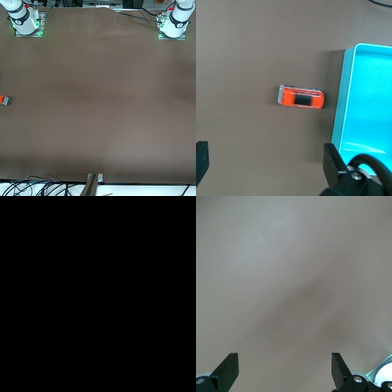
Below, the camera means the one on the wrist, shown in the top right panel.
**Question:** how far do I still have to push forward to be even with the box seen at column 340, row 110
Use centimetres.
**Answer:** 35.2cm.

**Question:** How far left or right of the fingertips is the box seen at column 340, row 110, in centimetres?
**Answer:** Right by 17.4cm.

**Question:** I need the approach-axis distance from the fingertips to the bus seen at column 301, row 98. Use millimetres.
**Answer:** 348mm.

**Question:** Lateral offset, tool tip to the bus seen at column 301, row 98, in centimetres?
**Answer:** Right by 7.0cm.

